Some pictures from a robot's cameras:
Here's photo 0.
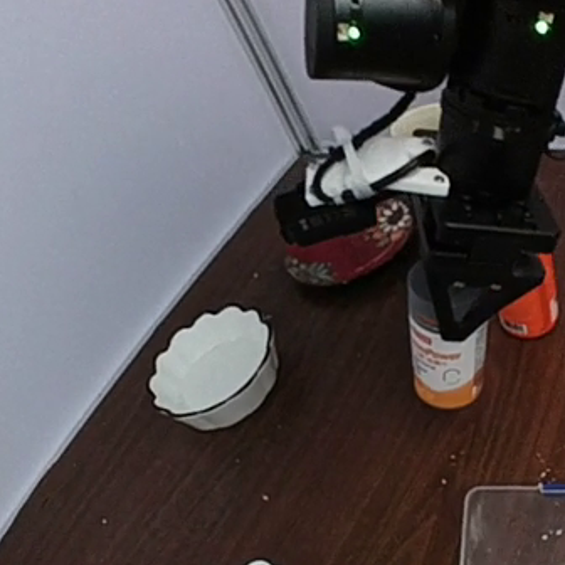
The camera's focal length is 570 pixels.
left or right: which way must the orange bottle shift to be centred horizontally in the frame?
left
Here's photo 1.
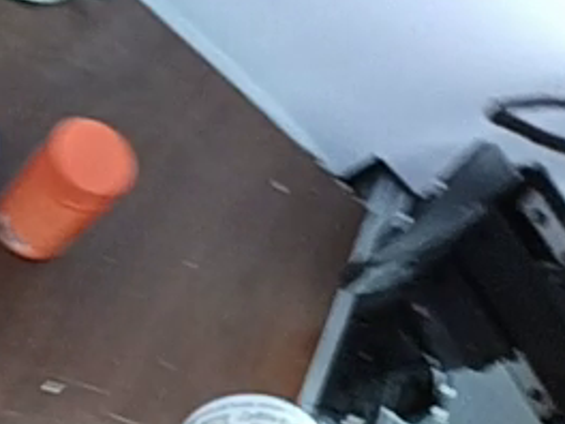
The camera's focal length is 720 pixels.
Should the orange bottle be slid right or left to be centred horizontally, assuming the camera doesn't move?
right
